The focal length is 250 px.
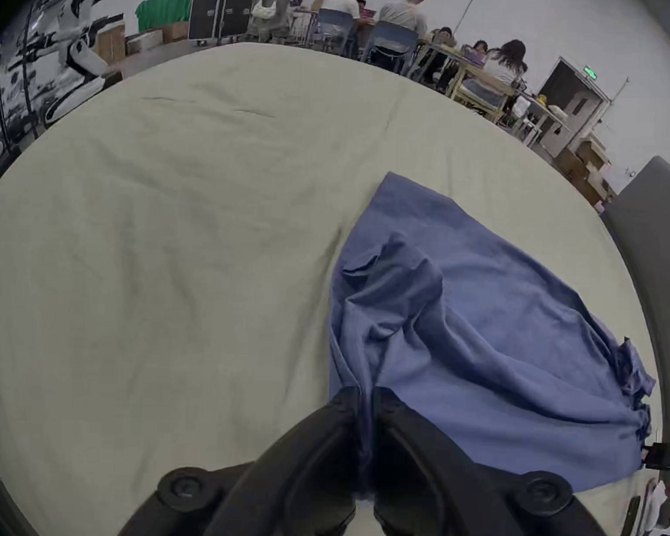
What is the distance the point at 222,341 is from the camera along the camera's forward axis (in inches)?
6.24

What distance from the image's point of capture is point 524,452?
115 millimetres

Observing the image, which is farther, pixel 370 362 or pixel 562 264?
pixel 562 264

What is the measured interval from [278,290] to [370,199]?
0.480 ft

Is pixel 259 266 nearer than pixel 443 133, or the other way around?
pixel 259 266

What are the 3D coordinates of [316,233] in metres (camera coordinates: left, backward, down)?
(0.017, -0.228, -0.032)

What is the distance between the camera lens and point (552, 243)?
0.350 meters

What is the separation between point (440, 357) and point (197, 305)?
19.6 cm

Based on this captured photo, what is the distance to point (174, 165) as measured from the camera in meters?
0.247

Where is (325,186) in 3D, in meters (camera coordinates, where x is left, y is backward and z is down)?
(0.012, -0.269, -0.092)

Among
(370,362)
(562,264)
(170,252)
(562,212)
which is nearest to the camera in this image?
(370,362)

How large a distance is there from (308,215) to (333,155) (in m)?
0.121

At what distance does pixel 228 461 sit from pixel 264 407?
0.147 feet

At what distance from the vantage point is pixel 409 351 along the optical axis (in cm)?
15.4

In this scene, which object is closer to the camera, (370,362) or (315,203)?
(370,362)

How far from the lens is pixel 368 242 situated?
0.753 feet

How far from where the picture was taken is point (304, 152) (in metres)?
0.300

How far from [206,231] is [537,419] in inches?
14.27

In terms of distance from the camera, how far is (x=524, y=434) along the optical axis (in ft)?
0.397

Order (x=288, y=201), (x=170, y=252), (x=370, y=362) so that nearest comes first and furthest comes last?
(x=370, y=362)
(x=170, y=252)
(x=288, y=201)

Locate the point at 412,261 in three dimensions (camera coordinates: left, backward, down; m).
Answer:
(-0.066, -0.204, -0.006)

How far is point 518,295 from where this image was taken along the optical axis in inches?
9.36

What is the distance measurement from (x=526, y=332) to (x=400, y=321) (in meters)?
0.172
